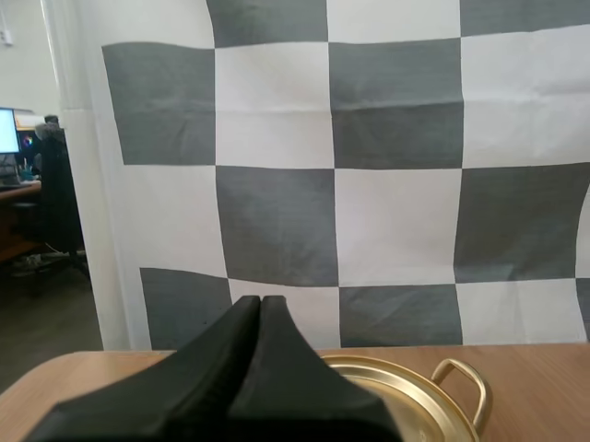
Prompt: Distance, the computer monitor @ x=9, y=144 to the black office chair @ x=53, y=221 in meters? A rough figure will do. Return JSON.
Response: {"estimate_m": 0.94}

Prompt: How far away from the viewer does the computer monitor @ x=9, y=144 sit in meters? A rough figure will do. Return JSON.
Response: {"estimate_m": 3.01}

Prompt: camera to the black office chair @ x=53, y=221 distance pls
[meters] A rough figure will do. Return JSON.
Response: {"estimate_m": 2.69}

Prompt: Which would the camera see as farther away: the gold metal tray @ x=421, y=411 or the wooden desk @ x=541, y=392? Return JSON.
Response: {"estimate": "wooden desk"}

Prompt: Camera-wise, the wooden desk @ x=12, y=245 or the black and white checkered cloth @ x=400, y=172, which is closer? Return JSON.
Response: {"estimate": "black and white checkered cloth"}

